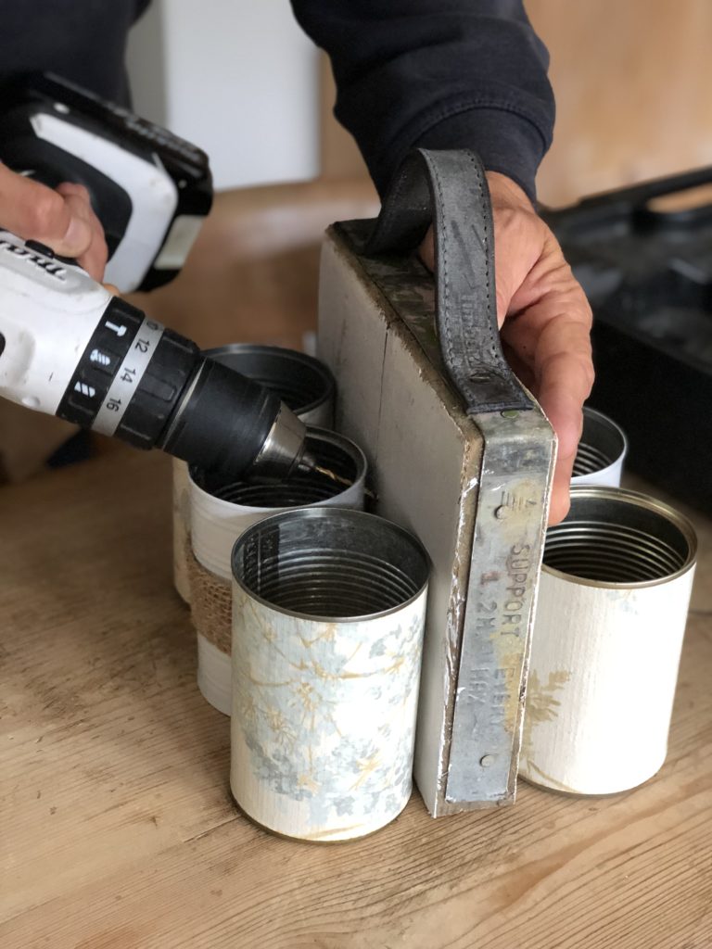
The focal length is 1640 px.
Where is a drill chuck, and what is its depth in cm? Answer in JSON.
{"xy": [234, 425], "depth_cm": 65.5}
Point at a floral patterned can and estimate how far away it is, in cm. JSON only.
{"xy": [324, 670], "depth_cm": 58.8}
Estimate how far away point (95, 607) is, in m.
0.75
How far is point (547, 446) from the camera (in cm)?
57.5
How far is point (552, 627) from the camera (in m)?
0.63
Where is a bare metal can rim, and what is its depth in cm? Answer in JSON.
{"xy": [331, 563], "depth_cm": 65.0}
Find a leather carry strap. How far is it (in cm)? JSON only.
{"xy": [455, 268], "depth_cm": 61.4}
